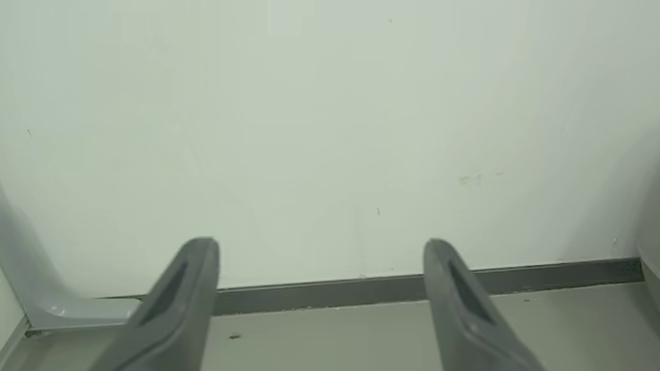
viewer distance to the surface at (166, 23) - 0.58 meters
the surface at (575, 103) distance from viewpoint - 0.65 meters
Euclidean the surface at (405, 368)–the surface at (166, 23) - 0.52 meters
estimated 3D distance, the surface at (517, 292) to the surface at (594, 3) - 0.42 meters
distance camera to the surface at (405, 368) - 0.68 meters
the surface at (517, 292) range from camera - 0.79 meters
